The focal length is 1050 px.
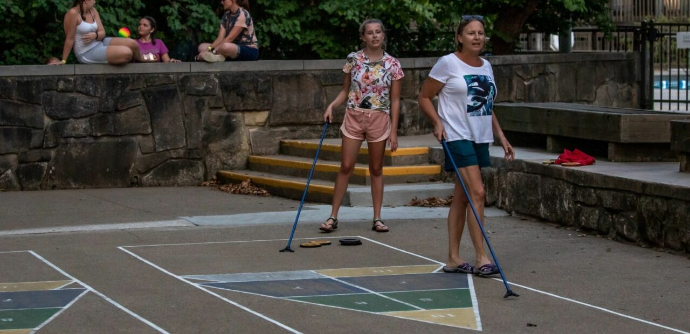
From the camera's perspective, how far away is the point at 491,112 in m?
7.38

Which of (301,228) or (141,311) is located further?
(301,228)

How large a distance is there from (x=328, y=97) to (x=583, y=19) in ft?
17.2

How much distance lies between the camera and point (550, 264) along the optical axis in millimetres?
7719

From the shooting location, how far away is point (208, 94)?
12797 mm

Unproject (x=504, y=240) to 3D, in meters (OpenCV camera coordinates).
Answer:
(1.33, 0.62, 8.81)

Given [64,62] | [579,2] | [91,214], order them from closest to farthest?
[91,214] < [64,62] < [579,2]

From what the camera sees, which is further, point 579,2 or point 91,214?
point 579,2

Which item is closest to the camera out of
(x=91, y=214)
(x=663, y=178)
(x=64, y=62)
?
(x=663, y=178)

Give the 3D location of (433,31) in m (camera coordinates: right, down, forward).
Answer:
(1.33, -2.04, 15.88)

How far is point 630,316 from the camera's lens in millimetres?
6121

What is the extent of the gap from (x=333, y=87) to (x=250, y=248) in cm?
518

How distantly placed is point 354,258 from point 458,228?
967mm

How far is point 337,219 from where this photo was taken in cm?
933

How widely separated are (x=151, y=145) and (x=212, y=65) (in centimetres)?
124

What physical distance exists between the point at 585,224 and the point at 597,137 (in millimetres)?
1155

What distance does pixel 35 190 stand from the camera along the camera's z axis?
1213cm

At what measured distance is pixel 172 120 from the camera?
12.6 m

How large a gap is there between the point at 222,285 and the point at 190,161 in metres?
5.98

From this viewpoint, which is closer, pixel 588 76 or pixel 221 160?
pixel 221 160

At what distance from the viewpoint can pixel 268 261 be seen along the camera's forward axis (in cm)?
792

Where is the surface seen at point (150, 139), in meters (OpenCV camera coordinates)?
(-2.32, -0.32, 12.56)

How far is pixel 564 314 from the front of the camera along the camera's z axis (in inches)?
243
